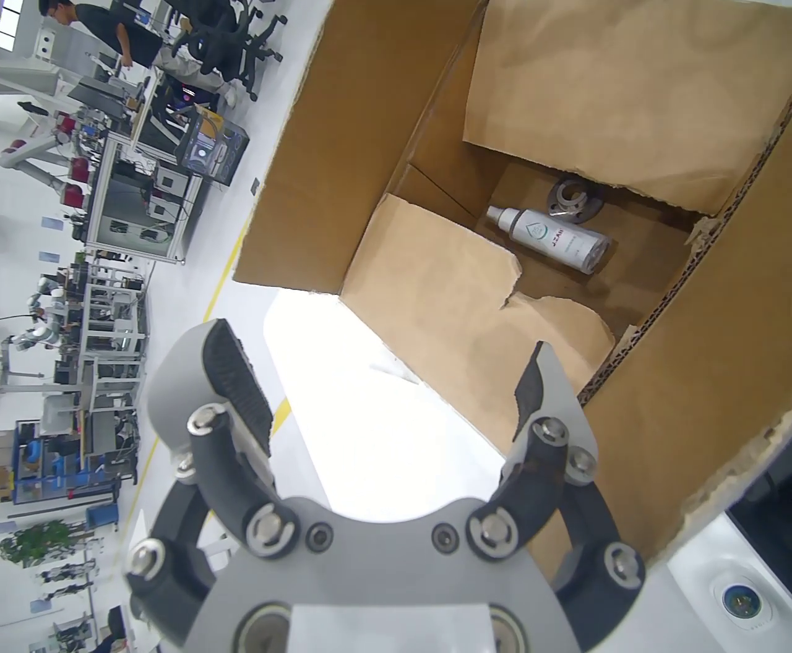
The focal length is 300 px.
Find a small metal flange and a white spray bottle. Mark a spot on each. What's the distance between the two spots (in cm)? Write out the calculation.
Small metal flange: at (571, 198), depth ≈ 31.6 cm
White spray bottle: at (548, 239), depth ≈ 30.3 cm
Offset in the image plane ≈ 6.2 cm
Depth offset = 31.6 − 30.3 = 1.3 cm
Distance = √(offset in the image plane² + depth offset²) = √(6.2² + 1.3²) = 6.3 cm
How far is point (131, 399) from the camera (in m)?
4.430
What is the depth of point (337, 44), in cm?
19.3
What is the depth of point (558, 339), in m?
0.179
